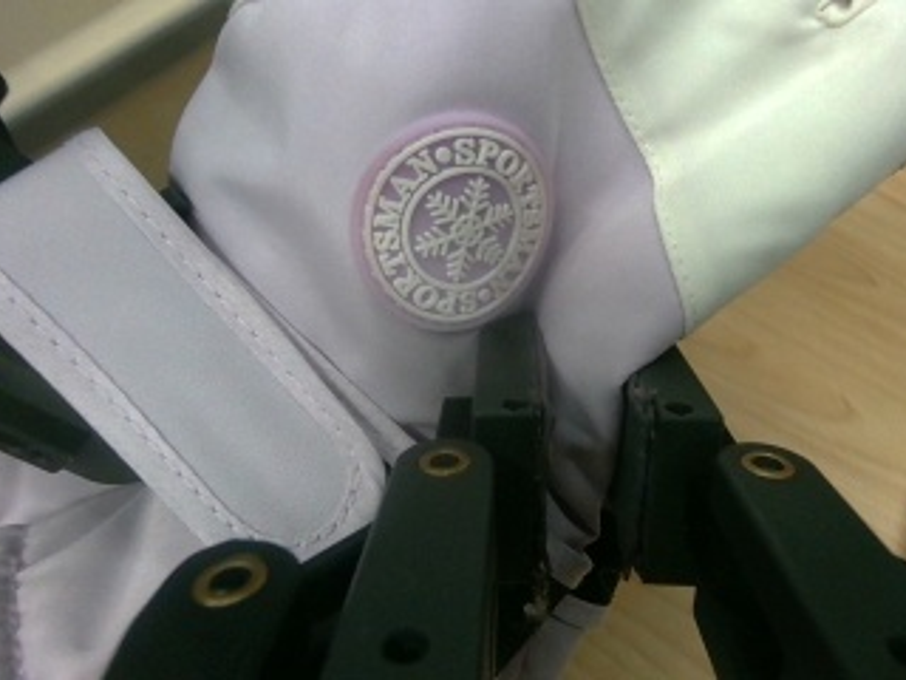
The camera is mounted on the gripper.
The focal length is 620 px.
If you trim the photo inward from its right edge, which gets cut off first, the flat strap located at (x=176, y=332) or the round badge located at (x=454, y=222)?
the round badge
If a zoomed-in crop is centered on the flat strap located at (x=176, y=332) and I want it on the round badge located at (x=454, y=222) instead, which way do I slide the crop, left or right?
right
